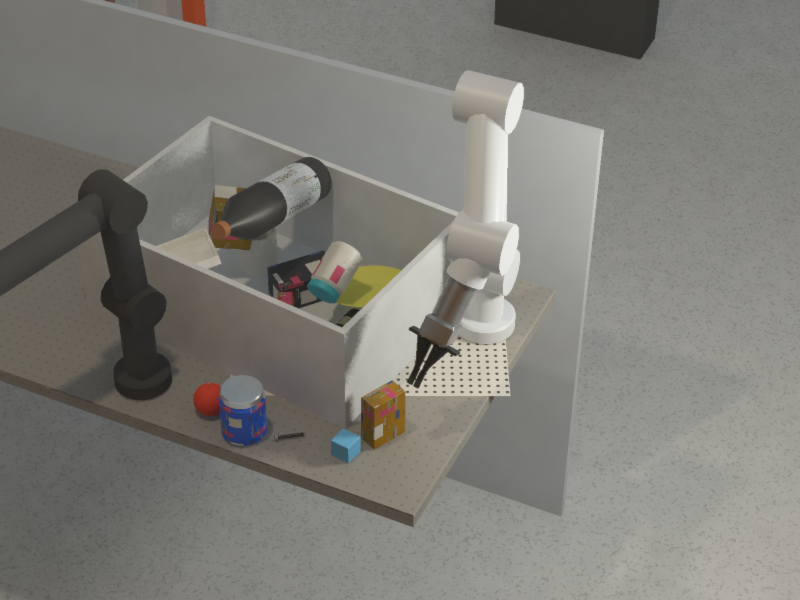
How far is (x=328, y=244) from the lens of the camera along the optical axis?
3271 mm

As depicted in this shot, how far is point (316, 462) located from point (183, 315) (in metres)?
0.39

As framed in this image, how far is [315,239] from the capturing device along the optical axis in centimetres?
328.4

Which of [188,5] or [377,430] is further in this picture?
[188,5]

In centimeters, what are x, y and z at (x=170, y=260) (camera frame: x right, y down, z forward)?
(-40.8, -7.0, 292.9)

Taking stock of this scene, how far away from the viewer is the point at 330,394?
9.456 feet

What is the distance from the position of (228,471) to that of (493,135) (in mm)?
1501

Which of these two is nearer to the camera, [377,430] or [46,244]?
[46,244]

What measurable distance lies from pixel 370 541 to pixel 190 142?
1.07m

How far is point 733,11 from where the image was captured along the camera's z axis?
18.485 feet

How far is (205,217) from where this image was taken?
3.38m

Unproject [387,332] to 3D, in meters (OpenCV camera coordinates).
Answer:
(-0.022, 0.058, 2.917)

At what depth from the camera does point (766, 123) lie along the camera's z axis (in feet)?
16.75

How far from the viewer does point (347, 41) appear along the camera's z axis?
17.918ft

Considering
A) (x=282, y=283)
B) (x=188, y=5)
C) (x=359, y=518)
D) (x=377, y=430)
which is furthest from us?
(x=188, y=5)

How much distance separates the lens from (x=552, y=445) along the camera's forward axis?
370.4cm

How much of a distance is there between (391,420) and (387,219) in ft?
1.50

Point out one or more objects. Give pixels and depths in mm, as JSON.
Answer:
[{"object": "block", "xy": [345, 445], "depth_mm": 2827}, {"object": "box", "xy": [383, 414], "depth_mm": 2833}]
